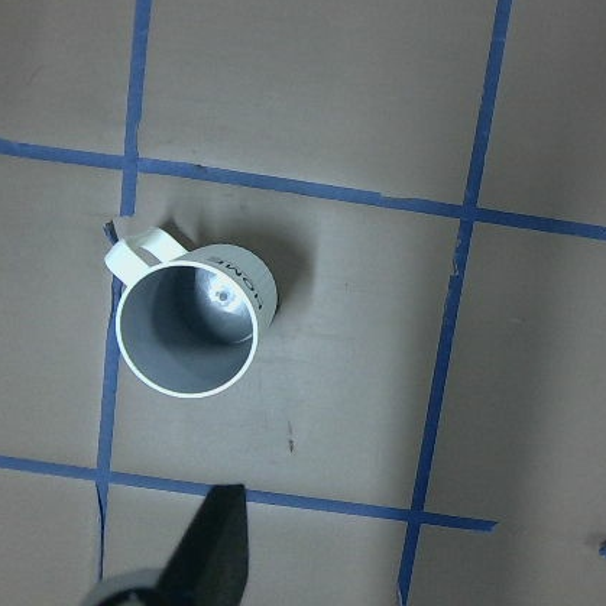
tool tip to the cup seen at x=195, y=310 along axis (centimetres):
32.9
left or right the cup seen at x=195, y=310:
left
